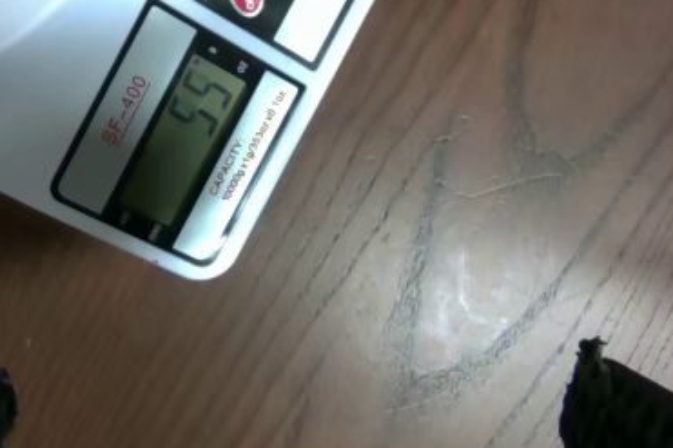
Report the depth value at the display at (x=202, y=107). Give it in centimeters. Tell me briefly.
The display at (x=202, y=107) appears at a camera distance of 18.5 cm.

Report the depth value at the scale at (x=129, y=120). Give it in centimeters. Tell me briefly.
The scale at (x=129, y=120) appears at a camera distance of 18.0 cm.

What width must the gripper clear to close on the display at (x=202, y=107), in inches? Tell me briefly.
To grasp the display at (x=202, y=107), the gripper must open about 0.8 in.

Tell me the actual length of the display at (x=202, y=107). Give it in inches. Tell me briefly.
Physically, the display at (x=202, y=107) is about 2.1 in in length.

